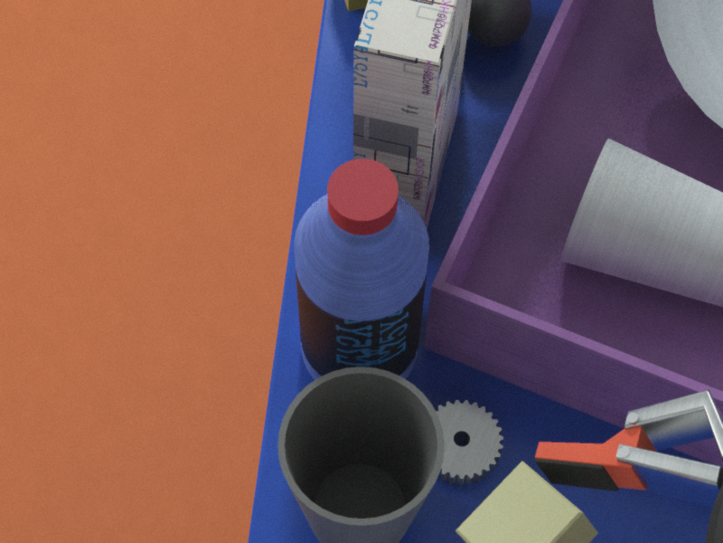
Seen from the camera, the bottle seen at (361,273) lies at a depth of 0.632 m.
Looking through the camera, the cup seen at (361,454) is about 0.718 m away.
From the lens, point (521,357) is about 0.718 m away.
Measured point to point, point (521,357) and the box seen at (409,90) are 0.154 m apart.
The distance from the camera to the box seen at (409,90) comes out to 0.646 m.
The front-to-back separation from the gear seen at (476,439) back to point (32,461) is 0.903 m.
